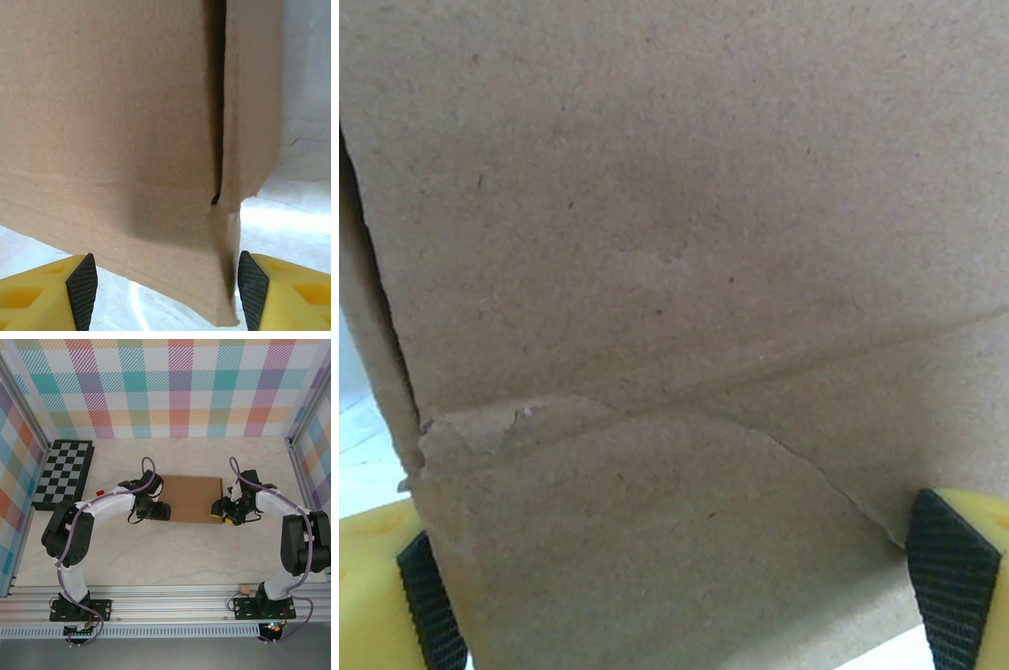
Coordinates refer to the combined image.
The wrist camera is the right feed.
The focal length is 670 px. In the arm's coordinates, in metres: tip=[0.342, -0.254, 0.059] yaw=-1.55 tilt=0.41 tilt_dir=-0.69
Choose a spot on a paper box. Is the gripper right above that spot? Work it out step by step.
Paper box: at (751, 171)
Going straight down, the gripper lands at: (696, 524)
Gap right in the image ~ 0.002 m
Gap up in the image ~ 0.049 m
Image right, in the arm's axes = (cos(yaw), sin(yaw)) = (cos(-1.55), sin(-1.55)) = (0.021, -1.000)
Image up, in the arm's axes = (-sin(yaw), cos(yaw)) = (1.000, 0.021)
Move = gap right * image right + gap up * image up = 0.002 * (0.021, -1.000) + 0.049 * (1.000, 0.021) = (0.049, -0.001) m
New position = tip + move = (0.342, -0.254) + (0.049, -0.001) = (0.391, -0.255) m
Distance to move = sqrt(0.049**2 + (-0.001)**2) = 0.049 m
Lined up (within 0.02 m)? 0.049 >= 0.02, so no
